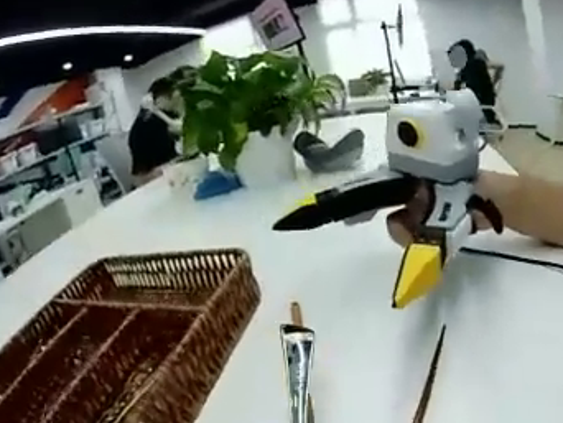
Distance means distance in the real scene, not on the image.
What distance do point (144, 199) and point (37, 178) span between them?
3165 mm

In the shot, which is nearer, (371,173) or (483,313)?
(483,313)

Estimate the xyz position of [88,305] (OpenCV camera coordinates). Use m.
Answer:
(-0.209, 0.092, 0.321)

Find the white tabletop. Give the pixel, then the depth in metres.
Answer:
(545,400), 0.151 metres

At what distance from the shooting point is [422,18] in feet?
12.155

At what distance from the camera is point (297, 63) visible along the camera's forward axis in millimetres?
647

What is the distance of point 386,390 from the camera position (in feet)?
0.668

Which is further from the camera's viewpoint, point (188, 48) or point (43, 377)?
point (188, 48)

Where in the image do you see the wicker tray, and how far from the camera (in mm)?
(91, 409), 215 mm

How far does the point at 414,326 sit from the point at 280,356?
0.112 meters

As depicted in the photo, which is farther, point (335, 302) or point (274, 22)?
point (274, 22)

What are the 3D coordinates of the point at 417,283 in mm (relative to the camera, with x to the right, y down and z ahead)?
(83, 43, 198)

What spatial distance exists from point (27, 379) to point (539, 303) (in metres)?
0.474

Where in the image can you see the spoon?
[297,400]

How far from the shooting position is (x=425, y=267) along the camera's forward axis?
0.659 ft

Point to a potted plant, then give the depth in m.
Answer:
(249, 112), 0.677 m

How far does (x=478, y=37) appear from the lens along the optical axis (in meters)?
3.511

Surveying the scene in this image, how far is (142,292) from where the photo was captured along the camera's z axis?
40.9 cm

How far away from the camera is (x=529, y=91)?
11.272ft

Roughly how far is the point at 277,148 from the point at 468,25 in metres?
4.305

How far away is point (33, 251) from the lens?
2.485 metres
